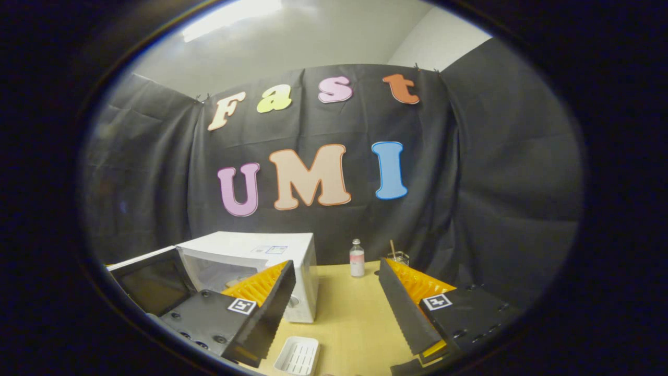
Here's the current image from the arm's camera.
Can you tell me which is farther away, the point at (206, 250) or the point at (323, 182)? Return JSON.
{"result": "point at (323, 182)"}
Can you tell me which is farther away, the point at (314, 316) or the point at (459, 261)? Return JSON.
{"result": "point at (459, 261)"}
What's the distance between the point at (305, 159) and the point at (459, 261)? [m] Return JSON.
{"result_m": 1.081}
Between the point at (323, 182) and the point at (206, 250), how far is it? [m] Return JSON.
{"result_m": 0.561}
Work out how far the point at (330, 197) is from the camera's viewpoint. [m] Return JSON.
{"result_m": 0.743}
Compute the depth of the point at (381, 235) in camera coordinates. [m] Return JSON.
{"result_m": 0.750}
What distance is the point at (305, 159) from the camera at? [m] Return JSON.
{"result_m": 0.751}
